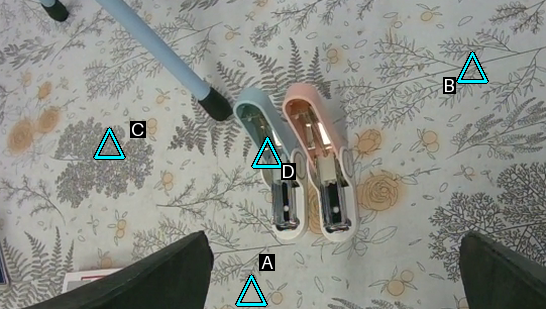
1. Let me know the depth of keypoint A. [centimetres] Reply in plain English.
From the look of it, keypoint A is 33.0 cm from the camera.
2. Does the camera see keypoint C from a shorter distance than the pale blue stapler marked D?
No
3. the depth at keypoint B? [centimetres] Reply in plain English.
Keypoint B is at a depth of 29.8 cm.
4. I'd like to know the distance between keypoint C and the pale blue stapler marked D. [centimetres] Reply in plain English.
A string stretched from keypoint C to the pale blue stapler marked D would measure 19.3 cm.
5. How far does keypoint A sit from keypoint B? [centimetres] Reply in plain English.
The segment joining keypoint B and keypoint A has a length of 23.0 cm.
